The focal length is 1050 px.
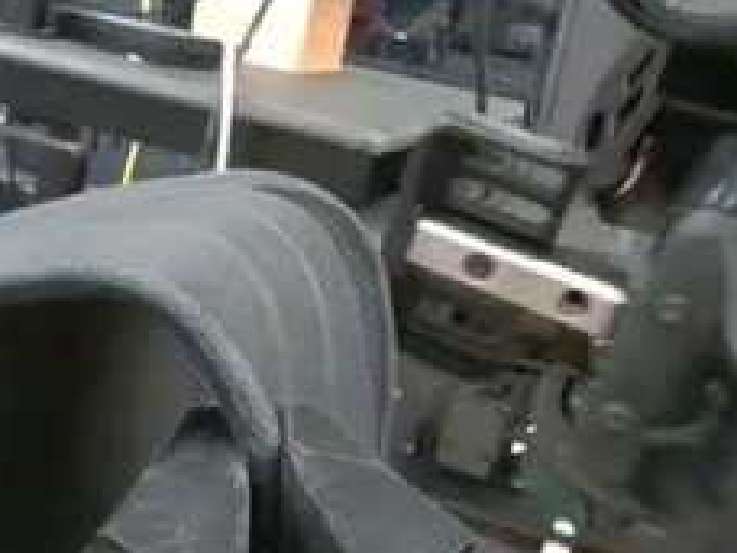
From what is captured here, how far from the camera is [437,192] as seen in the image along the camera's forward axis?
237mm

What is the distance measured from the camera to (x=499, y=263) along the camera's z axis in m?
0.235

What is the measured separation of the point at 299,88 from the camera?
1.079 m

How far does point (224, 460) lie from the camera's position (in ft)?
0.294

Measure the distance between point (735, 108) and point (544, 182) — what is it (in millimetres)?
92

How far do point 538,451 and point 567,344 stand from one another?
36.2cm

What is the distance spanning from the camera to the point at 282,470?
9.0 centimetres

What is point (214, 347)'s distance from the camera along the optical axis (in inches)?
3.81

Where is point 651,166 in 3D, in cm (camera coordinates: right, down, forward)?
(7.8, -3.1, 31.9)

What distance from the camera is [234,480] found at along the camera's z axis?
86mm

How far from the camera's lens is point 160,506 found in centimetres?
7.9

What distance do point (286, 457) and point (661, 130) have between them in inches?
9.62

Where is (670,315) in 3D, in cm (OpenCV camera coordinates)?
(5.4, 0.7, 20.8)

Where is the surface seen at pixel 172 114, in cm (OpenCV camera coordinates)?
(-17.4, -14.3, 91.3)

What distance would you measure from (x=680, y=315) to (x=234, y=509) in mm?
143

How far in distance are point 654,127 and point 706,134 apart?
1.5 centimetres

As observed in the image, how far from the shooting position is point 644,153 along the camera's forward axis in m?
0.319
